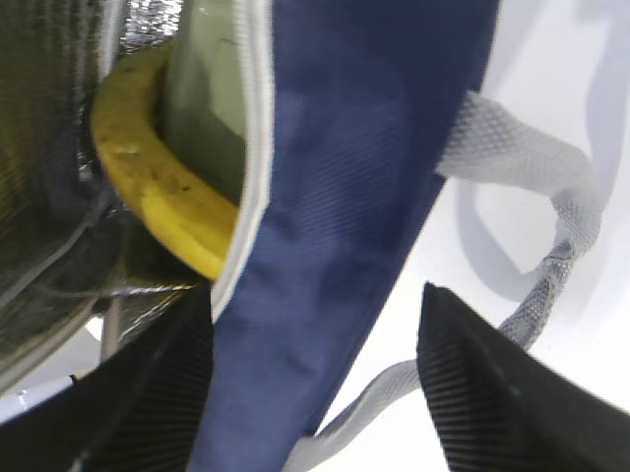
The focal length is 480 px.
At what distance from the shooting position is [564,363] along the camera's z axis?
22.1cm

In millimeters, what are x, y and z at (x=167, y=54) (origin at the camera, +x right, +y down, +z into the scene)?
(-80, -87, 259)

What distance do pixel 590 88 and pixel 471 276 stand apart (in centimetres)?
10.1

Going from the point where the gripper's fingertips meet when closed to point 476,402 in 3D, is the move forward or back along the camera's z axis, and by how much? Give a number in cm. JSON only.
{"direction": "back", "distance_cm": 3.7}

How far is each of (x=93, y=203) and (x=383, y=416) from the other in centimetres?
21.2

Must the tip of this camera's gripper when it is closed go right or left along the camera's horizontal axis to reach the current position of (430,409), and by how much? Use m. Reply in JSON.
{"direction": "right", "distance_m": 0.027}

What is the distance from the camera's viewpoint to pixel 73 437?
0.063 m

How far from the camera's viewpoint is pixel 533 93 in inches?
8.77

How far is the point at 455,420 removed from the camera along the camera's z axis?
95mm

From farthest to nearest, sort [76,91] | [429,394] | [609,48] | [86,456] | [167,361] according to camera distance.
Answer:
[76,91] > [609,48] > [429,394] > [167,361] > [86,456]

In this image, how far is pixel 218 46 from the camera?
22.1 cm

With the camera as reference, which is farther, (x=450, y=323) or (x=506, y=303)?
(x=506, y=303)

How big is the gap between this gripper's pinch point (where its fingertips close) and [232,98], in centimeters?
13.8

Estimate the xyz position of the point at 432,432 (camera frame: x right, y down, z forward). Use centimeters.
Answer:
(6.3, 11.8, 26.7)

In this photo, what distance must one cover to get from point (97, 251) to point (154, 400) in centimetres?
20.4

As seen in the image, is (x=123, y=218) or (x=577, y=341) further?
(x=123, y=218)

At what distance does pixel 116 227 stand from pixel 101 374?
211mm

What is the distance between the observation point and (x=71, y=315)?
8.89 inches

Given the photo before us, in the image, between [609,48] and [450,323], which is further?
[609,48]

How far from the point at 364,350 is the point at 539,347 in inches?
4.01

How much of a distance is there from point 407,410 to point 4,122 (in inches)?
9.93

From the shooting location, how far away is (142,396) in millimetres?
76

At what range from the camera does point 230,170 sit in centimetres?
23.0

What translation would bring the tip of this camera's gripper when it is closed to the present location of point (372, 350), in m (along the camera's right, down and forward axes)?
(0.034, 0.054, 0.168)

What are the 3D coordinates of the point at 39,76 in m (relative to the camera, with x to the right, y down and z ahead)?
(-0.132, -0.068, 0.232)

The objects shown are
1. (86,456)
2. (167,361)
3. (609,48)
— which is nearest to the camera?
(86,456)

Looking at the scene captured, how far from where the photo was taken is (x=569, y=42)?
212 millimetres
